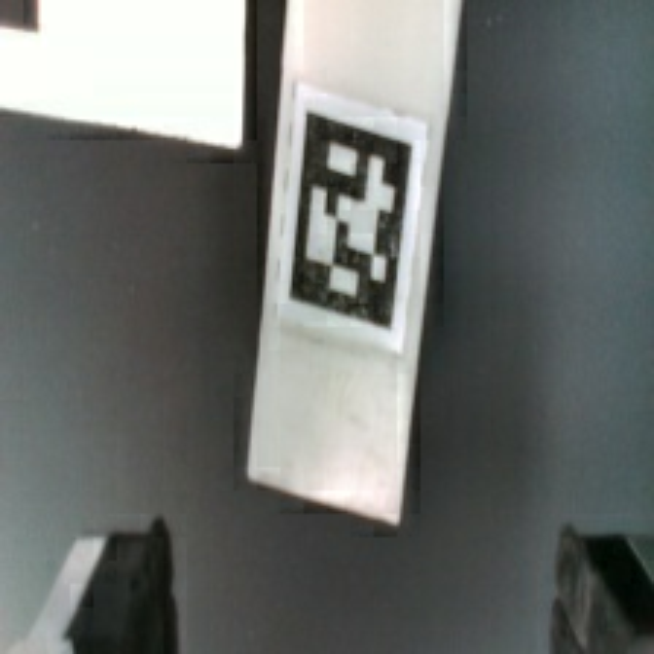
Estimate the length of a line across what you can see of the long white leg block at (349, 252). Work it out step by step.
Physical size ~ 2.9 cm
Endpoints: (271, 243), (427, 262)
Size in pixels = sqrt((427 - 271)**2 + (262 - 243)**2) = 157 px
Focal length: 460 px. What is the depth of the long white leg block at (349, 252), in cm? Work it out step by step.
Distance = focal length * physical size / size in pixels = 460 * 2.9 / 157 = 8.5 cm
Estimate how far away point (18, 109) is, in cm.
11.3
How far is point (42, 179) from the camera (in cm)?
11.5
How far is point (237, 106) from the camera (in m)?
0.113
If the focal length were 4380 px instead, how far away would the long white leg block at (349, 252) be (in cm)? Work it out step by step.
Distance = focal length * physical size / size in pixels = 4380 * 2.9 / 157 = 80.9 cm
